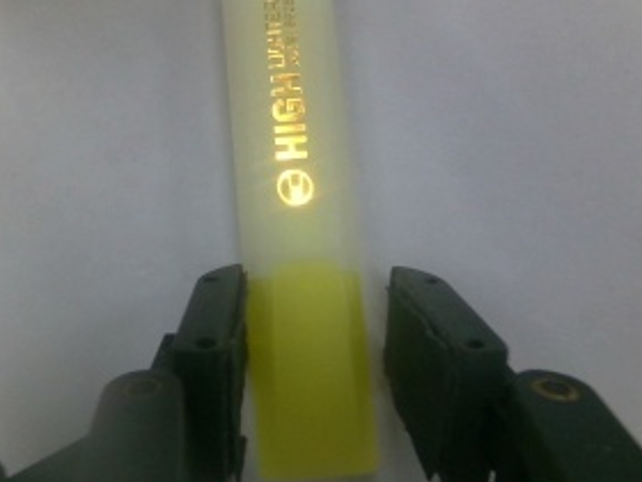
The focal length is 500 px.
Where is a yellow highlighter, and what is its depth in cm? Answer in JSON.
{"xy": [299, 232], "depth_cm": 9.0}
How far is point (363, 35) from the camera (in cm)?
12.2
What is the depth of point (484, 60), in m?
0.120
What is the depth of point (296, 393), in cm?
8.5
